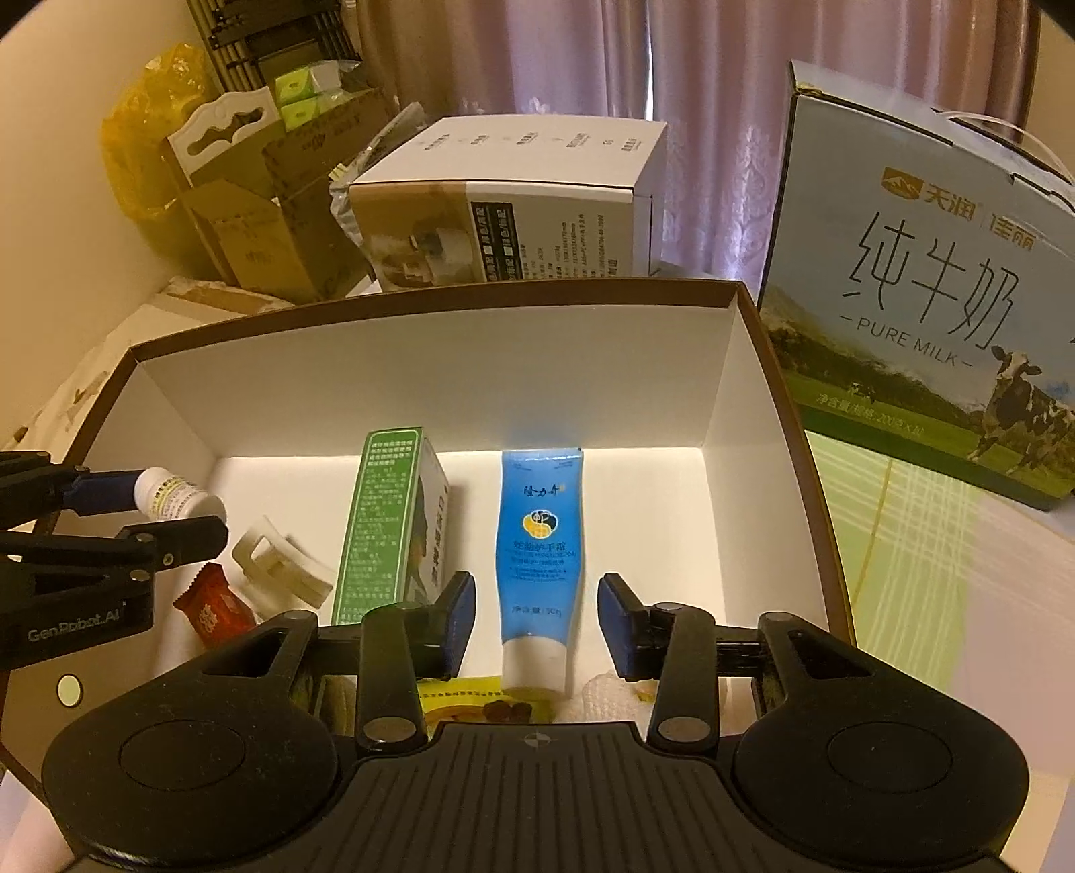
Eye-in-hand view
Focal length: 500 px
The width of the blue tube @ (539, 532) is 41 mm.
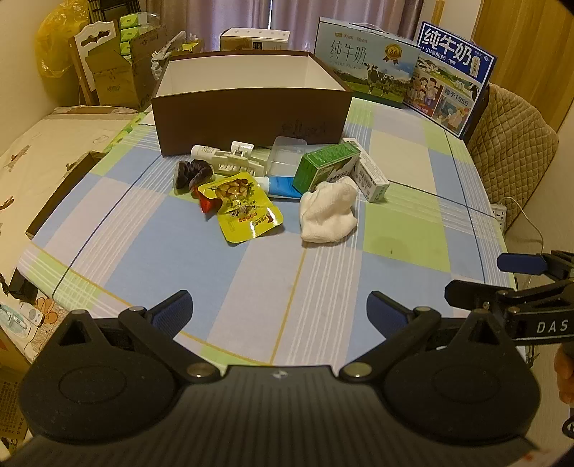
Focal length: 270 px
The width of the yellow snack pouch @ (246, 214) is 74 mm.
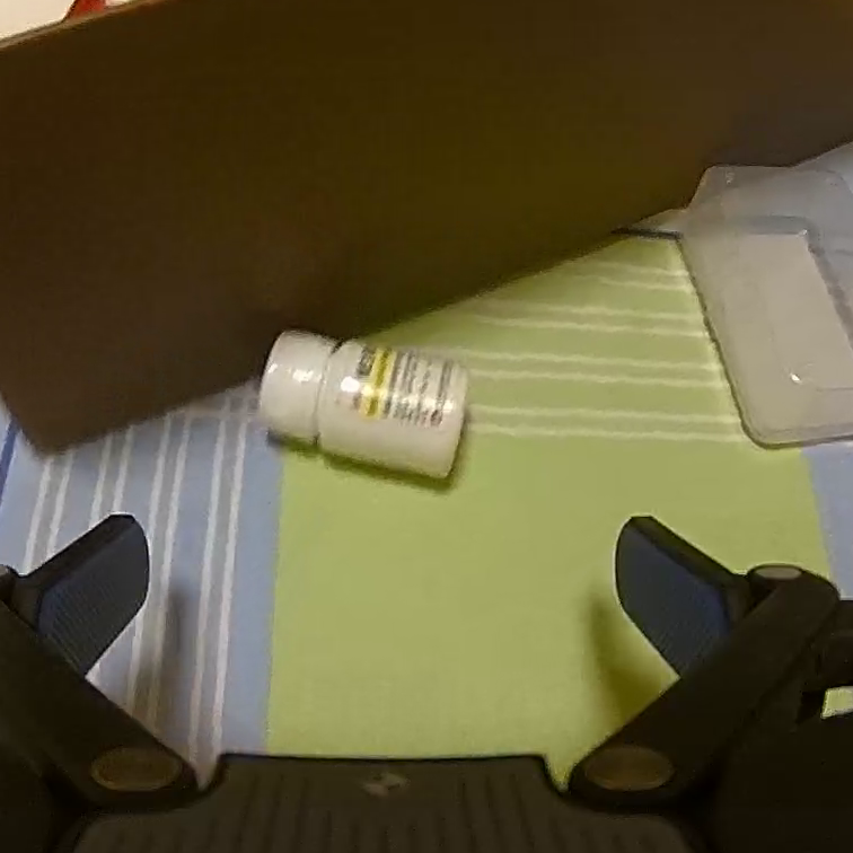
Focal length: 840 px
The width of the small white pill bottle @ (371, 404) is 27 mm.
